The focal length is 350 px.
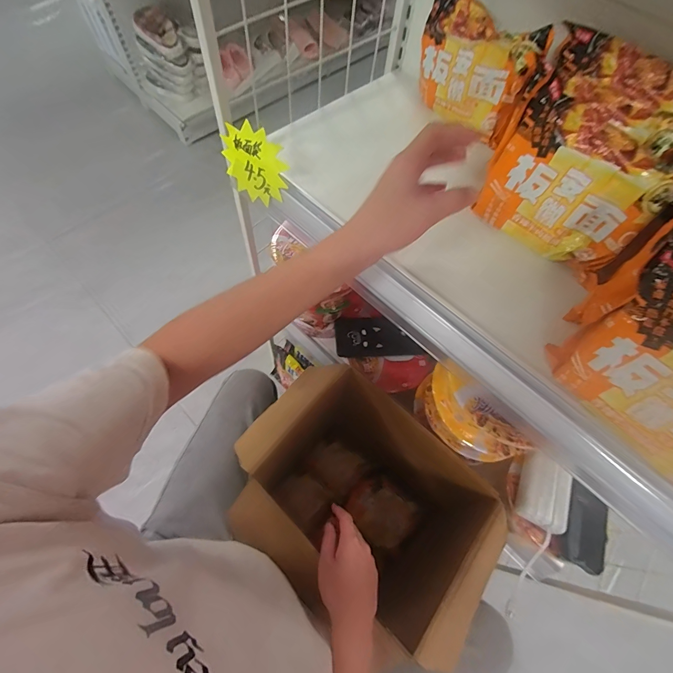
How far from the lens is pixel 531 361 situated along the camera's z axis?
34.5 centimetres

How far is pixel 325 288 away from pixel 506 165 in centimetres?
23.6

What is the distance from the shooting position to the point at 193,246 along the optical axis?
1795 mm

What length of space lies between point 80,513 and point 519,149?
0.495 m

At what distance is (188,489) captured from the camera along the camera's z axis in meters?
0.552

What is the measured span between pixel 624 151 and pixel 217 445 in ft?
2.068

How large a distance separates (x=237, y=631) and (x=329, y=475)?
54.4 cm

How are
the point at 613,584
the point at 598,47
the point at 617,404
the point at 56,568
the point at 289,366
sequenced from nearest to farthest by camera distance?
the point at 56,568
the point at 617,404
the point at 598,47
the point at 613,584
the point at 289,366

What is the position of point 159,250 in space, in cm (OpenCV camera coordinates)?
(-86.8, -42.2, 173.8)

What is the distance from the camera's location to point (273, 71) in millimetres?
1719

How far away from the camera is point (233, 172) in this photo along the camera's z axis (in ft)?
1.452

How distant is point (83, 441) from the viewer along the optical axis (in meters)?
0.247

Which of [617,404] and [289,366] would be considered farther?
[289,366]

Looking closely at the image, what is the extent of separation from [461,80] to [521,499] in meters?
0.579

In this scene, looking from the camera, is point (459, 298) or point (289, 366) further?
point (289, 366)

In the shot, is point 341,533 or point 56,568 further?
point 341,533

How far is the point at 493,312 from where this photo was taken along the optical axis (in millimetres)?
375

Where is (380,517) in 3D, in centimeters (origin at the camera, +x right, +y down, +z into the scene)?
(9.8, 39.9, 77.8)

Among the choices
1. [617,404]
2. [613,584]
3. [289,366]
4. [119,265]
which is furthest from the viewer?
[119,265]

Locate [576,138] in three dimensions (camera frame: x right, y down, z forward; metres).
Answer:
(0.218, -0.180, 0.322)

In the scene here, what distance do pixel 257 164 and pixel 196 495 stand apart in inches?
18.99

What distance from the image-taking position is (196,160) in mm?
1743

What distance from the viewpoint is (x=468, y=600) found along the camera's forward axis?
47.8cm
